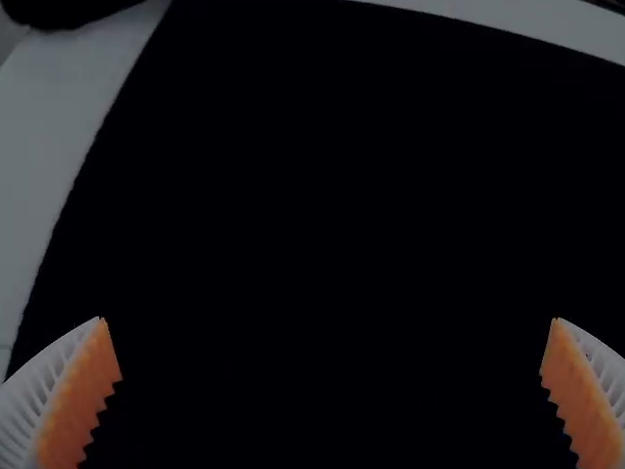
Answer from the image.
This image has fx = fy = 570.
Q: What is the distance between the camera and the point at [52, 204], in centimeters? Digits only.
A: 45.9
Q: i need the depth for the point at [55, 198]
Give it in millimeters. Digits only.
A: 464
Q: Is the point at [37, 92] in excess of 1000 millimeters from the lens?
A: no
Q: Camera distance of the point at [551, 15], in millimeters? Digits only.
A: 869
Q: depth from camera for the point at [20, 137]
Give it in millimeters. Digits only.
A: 511
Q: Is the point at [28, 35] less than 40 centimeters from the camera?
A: no
